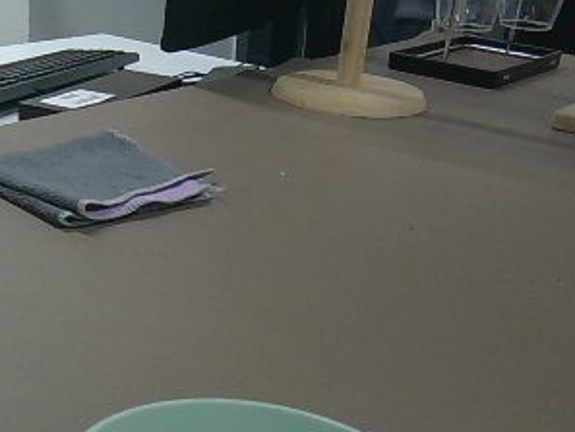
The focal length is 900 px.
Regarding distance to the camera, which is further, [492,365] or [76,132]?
[76,132]

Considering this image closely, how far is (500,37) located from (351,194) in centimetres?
64.1

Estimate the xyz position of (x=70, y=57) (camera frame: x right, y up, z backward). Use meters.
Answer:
(-0.330, 0.243, -1.359)

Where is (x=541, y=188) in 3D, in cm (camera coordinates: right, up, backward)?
(18.1, 1.9, -68.3)

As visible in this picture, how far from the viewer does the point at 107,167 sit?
0.597 metres

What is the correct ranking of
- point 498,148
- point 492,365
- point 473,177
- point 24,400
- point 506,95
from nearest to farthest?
1. point 24,400
2. point 492,365
3. point 473,177
4. point 498,148
5. point 506,95

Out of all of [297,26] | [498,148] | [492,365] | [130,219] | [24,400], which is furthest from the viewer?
[297,26]

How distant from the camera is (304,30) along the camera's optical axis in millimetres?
1170

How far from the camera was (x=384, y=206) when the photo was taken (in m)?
0.612

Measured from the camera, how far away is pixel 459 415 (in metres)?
0.375

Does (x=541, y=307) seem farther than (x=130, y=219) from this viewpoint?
No

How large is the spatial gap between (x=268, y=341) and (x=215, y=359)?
31 millimetres

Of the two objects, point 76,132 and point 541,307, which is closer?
point 541,307

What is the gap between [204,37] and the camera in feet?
3.169

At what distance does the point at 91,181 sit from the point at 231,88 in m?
0.362

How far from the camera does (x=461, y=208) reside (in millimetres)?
623

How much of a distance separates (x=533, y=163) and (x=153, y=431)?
0.578 meters

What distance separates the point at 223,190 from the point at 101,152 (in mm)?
93

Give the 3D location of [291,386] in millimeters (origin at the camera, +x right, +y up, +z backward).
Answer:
(2, -72, -381)

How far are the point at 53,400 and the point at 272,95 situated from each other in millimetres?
575

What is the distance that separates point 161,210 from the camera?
563 millimetres

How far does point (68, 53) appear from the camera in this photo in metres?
1.409

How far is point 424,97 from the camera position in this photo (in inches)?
37.25
